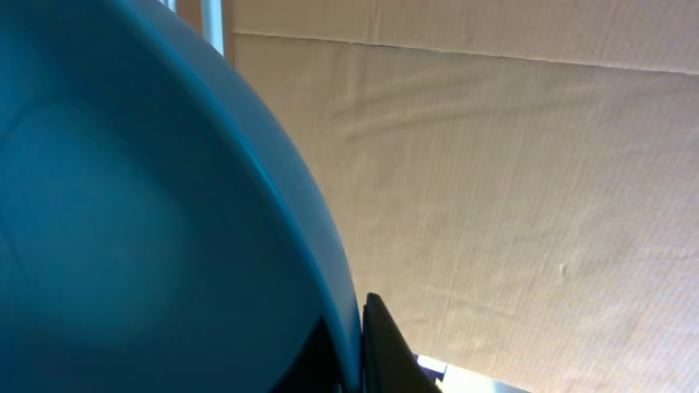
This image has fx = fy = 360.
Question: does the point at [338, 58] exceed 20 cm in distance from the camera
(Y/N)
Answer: Y

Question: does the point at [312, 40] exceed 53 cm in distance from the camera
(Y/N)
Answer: N

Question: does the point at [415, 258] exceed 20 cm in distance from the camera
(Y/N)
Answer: Y

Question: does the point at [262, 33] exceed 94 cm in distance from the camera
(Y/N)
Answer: N

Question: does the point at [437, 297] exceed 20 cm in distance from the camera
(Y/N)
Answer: Y

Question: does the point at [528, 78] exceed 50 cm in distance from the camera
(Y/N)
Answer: N

